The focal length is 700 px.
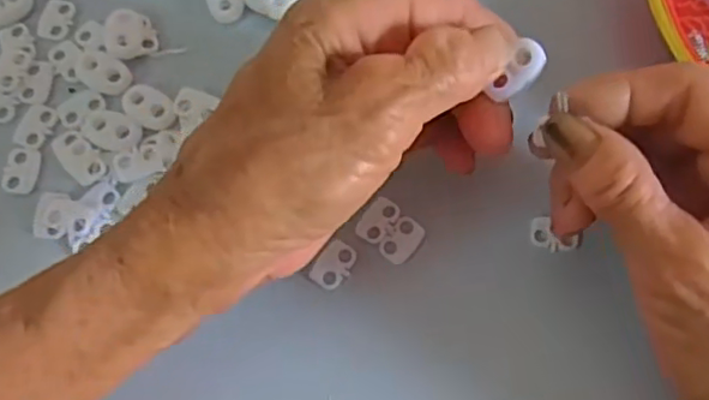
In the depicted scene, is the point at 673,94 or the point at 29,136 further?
the point at 29,136

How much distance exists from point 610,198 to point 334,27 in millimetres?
93

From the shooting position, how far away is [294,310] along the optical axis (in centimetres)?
26.6

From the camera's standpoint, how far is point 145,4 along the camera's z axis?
0.30 m

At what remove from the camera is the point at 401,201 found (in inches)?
10.58

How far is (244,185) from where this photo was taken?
0.18 metres

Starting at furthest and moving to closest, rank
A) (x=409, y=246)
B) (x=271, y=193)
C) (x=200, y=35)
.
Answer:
(x=200, y=35) → (x=409, y=246) → (x=271, y=193)

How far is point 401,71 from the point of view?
0.19m

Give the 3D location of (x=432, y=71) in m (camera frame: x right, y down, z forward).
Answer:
(0.022, -0.036, 0.194)

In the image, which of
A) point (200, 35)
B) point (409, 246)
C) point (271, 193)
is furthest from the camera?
point (200, 35)

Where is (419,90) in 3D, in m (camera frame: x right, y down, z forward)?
(0.018, -0.030, 0.191)

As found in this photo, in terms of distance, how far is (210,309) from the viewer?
204mm

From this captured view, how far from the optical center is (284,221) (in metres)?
0.18

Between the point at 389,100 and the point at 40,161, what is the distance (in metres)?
0.16

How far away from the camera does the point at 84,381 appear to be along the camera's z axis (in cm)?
20.1

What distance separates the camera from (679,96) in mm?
201

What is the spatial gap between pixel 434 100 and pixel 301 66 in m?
0.04

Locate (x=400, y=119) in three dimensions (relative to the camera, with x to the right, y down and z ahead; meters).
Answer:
(0.012, -0.022, 0.189)

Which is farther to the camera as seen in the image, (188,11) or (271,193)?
(188,11)

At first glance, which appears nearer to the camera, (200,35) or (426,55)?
(426,55)

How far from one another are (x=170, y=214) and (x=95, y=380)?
54mm
